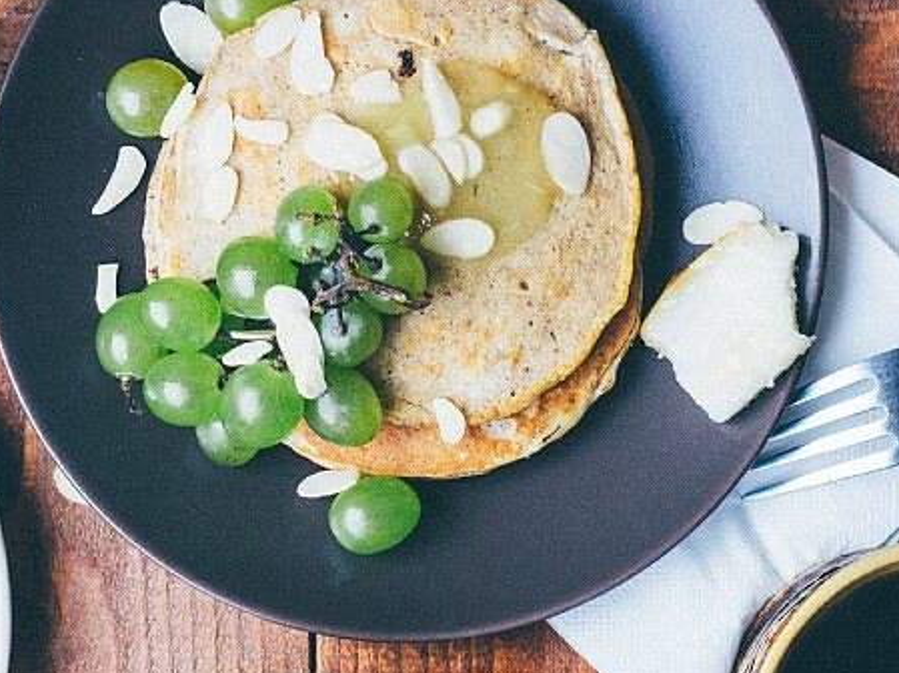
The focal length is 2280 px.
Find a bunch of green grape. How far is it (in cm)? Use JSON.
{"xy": [265, 391], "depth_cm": 54.2}
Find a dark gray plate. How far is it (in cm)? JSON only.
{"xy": [465, 523], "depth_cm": 57.4}
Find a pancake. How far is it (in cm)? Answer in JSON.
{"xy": [545, 235], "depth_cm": 56.2}
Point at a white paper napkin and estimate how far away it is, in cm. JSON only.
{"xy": [819, 523], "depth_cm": 59.0}
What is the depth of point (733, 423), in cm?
56.5
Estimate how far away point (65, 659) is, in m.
0.603
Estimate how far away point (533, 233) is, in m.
0.562
